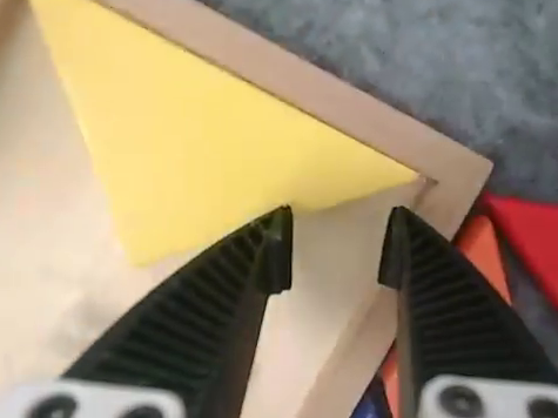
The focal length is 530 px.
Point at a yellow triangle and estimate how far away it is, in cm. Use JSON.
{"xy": [189, 141], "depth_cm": 11.6}
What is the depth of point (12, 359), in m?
0.128
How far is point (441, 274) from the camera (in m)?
0.100
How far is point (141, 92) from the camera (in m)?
0.113
